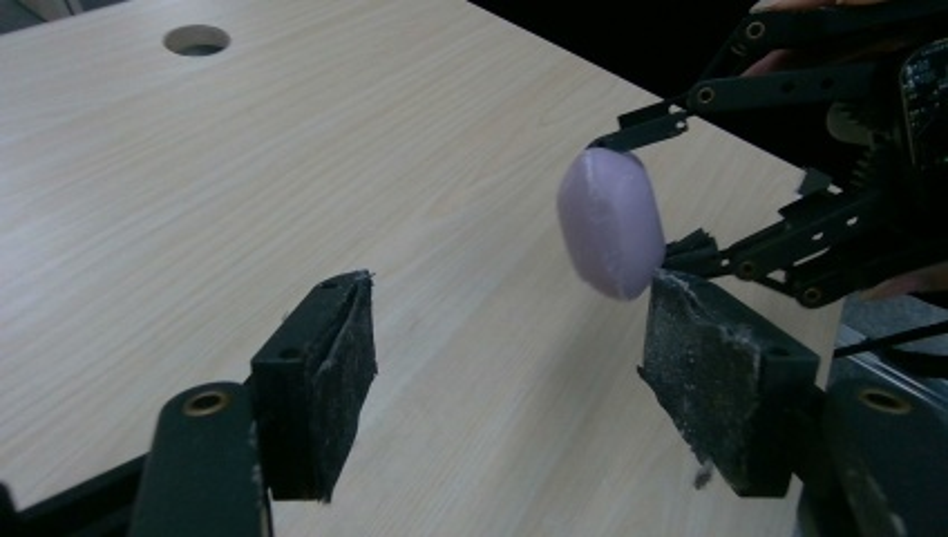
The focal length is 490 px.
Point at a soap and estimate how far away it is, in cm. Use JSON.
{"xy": [611, 224], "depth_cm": 15.4}
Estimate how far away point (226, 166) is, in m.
0.319
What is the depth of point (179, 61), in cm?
38.1
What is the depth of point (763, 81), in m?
0.155
